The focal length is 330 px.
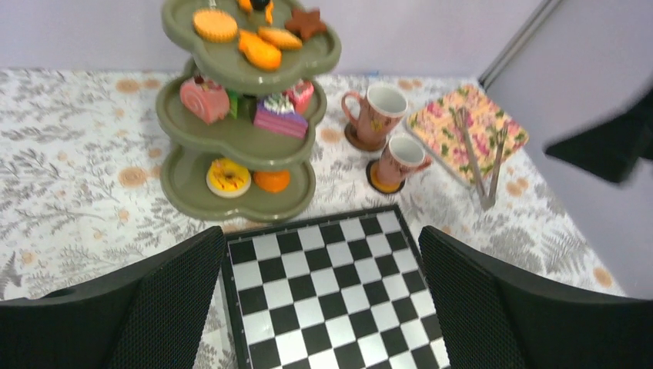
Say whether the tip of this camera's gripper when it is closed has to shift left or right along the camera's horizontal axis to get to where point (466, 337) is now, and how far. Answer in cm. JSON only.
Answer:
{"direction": "right", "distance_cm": 4.5}

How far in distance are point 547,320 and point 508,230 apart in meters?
0.682

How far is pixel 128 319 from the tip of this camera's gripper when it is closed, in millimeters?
87

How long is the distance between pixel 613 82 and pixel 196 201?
0.860 meters

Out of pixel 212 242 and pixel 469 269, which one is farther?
pixel 212 242

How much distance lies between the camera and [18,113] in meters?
0.519

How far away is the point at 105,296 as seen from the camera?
0.224 feet

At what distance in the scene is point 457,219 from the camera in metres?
0.643

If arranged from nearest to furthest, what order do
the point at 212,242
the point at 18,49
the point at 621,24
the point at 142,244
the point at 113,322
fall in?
1. the point at 113,322
2. the point at 212,242
3. the point at 142,244
4. the point at 18,49
5. the point at 621,24

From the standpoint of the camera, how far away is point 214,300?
0.452 metres

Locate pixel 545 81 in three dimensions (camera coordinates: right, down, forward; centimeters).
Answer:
(54.2, -26.5, 81.6)

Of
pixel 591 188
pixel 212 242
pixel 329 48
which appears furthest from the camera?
pixel 591 188

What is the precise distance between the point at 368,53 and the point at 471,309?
74.7cm

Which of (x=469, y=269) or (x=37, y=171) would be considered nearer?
(x=469, y=269)

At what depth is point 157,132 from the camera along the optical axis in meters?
0.568

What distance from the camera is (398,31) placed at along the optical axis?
0.727 metres

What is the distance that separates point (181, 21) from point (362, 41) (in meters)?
0.452

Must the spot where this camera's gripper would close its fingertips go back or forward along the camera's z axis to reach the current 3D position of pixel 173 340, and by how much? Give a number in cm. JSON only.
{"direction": "back", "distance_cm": 5.3}

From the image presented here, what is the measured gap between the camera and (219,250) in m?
0.137

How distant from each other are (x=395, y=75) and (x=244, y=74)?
60.0 cm

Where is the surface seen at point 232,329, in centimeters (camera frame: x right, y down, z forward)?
(-12.3, 18.1, 42.2)

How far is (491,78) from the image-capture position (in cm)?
94.0

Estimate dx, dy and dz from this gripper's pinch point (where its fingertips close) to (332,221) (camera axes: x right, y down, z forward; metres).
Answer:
(0.009, 0.035, 0.395)

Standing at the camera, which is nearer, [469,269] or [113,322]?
[113,322]

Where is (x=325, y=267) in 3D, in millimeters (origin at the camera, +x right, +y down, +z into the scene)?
(-4, 119, 498)

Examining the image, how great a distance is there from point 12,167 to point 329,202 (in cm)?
47.5

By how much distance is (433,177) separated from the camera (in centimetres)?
68.7
